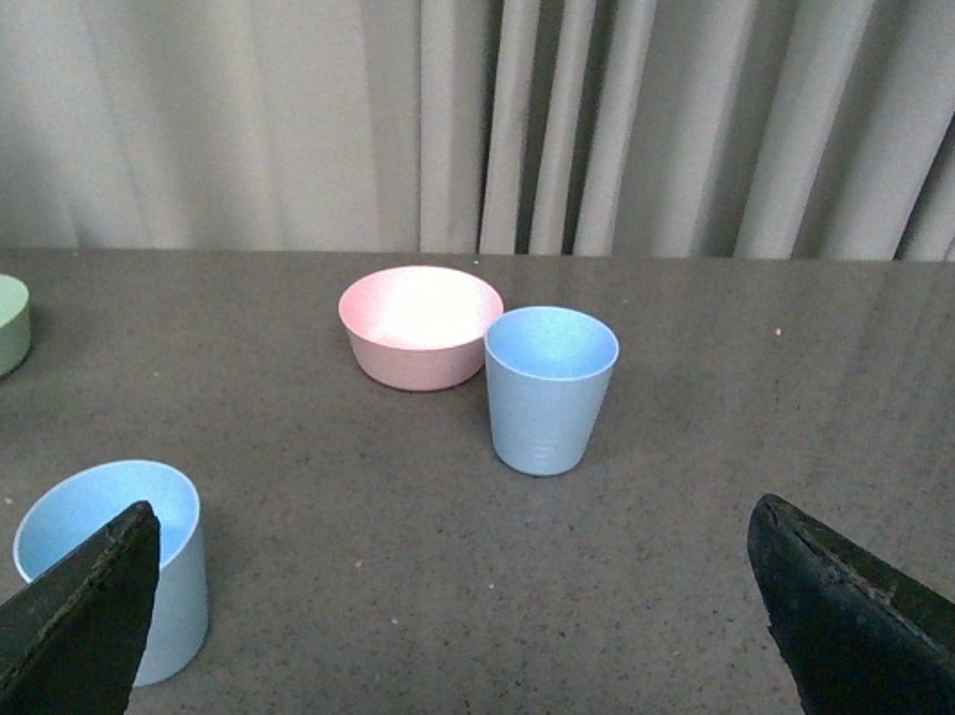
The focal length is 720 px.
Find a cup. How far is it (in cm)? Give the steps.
Pixel: (554, 357)
Opposite edges: (551, 307), (551, 473)
Apparent size = 473 − 307 = 166 px
Real size ≈ 10.3 cm
Distance = focal length × real size / apparent size = 720 × 10.3 / 166 = 44.7 cm
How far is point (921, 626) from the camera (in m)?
0.072
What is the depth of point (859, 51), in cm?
56.9
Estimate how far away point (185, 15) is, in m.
0.610
